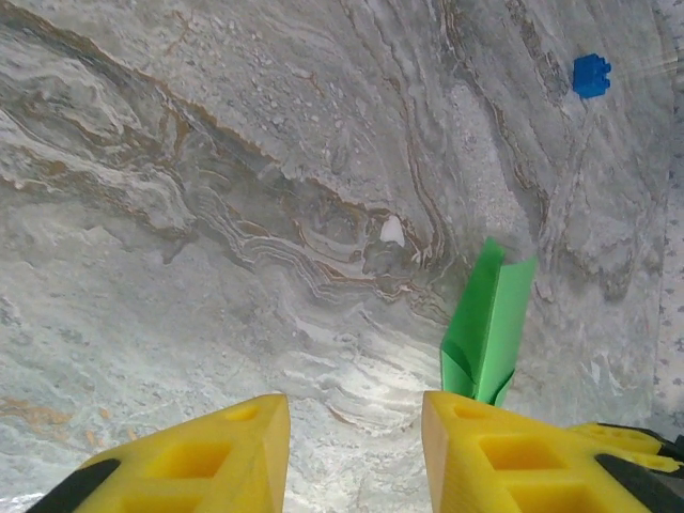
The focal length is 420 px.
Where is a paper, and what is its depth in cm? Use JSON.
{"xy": [488, 327], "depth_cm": 31.0}
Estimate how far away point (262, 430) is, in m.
0.073
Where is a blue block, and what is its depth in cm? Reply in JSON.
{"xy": [589, 76], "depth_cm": 41.1}
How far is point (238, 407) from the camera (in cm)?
8.3
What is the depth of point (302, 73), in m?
0.215
